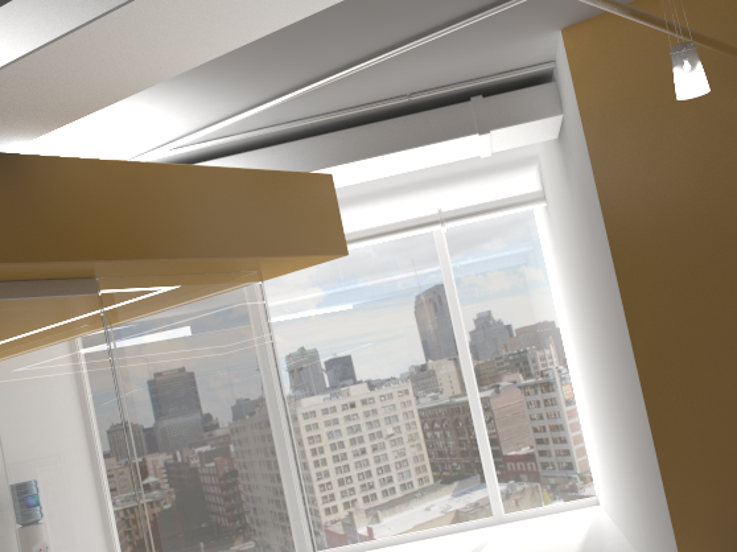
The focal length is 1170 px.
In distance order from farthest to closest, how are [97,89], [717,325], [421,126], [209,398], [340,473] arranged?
[340,473]
[421,126]
[209,398]
[717,325]
[97,89]

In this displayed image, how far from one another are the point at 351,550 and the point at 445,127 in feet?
27.7

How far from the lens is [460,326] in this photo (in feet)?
55.0

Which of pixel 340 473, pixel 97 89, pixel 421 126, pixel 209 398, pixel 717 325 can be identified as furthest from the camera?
pixel 340 473

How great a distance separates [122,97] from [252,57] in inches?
59.2

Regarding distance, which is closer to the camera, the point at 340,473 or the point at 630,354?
the point at 630,354

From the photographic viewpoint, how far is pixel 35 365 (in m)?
7.61

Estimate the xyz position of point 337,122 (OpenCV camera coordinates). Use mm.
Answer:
(-271, -1343, 10284)

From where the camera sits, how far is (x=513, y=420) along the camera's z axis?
1662cm

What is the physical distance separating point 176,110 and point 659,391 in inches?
164

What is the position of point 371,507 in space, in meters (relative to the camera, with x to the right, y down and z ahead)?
(0.05, 3.33, 16.73)

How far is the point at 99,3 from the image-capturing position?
5.44 metres

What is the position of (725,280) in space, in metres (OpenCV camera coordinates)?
(2.51, 0.03, 8.19)

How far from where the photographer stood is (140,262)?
7.92 meters

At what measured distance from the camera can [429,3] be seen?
7.67 m

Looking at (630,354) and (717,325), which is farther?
(630,354)

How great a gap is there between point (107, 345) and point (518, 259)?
377 inches

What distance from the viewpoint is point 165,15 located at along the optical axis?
558cm

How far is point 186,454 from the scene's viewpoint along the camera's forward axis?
8473 millimetres

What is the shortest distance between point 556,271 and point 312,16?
26.7 feet

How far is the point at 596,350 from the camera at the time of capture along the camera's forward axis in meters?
11.7

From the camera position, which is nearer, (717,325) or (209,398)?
(717,325)

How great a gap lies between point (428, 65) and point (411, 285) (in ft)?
26.4
